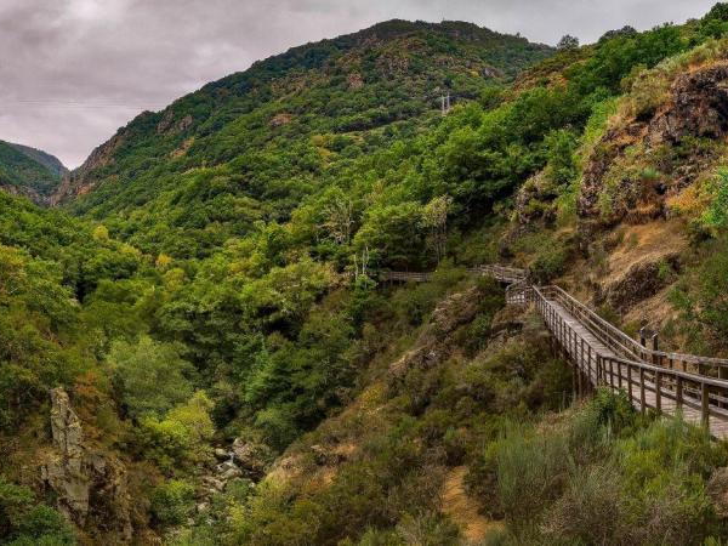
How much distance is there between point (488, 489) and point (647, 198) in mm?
18352

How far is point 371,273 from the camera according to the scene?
148 ft

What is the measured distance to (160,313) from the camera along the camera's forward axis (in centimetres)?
5338

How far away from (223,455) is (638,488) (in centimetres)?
3633

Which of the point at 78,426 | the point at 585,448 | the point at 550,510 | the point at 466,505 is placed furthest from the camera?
the point at 78,426

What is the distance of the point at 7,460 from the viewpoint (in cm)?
3176

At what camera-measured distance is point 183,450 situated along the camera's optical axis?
3735cm

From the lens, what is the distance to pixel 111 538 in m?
31.0

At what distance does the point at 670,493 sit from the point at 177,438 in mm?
35868

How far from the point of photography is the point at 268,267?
5653cm

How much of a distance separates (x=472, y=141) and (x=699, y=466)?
40.6 m

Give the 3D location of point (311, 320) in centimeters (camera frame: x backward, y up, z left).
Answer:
(-4284, -348, 378)

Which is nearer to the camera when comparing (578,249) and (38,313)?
(578,249)

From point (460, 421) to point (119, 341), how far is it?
1469 inches

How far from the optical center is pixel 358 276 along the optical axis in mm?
43965

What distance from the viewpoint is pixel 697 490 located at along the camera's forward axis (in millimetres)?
5384

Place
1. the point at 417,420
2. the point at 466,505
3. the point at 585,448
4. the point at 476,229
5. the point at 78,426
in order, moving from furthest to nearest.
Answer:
the point at 476,229 → the point at 78,426 → the point at 417,420 → the point at 466,505 → the point at 585,448

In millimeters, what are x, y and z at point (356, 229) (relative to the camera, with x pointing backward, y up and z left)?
(-54142, 3975, 671)

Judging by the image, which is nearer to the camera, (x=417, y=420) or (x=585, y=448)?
(x=585, y=448)

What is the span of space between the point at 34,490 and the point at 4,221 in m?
53.5

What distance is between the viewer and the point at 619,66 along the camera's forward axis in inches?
1724

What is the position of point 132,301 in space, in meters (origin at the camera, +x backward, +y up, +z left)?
(-65.22, -3.08, 24.82)

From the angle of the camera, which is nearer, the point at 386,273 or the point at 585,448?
the point at 585,448
